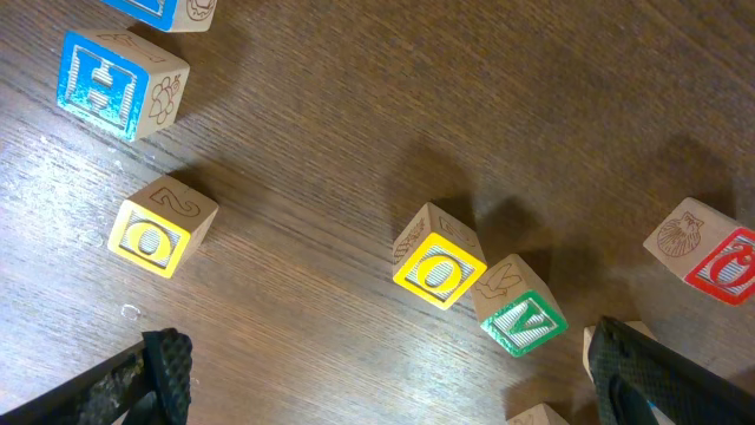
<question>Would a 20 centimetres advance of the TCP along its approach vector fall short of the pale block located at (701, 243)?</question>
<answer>No.</answer>
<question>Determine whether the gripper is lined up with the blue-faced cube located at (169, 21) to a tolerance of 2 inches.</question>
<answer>No.</answer>
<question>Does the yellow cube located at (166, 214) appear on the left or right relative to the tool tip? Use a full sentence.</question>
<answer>Relative to the end effector, the yellow cube located at (166, 214) falls on the left.</answer>
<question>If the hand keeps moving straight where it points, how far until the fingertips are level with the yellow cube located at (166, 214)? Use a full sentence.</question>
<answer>Projected onto the approach axis, the distance from the fingertips to the yellow cube located at (166, 214) comes to 77 millimetres.</answer>
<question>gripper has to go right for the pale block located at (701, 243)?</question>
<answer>Yes.</answer>
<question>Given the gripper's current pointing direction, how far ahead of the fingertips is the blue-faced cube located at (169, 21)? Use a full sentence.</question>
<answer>Looking down the gripper's axis, the fingertips are behind the blue-faced cube located at (169, 21) by 72 millimetres.</answer>
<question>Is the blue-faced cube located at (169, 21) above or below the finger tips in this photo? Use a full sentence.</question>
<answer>In the photo, the blue-faced cube located at (169, 21) is above the finger tips.</answer>
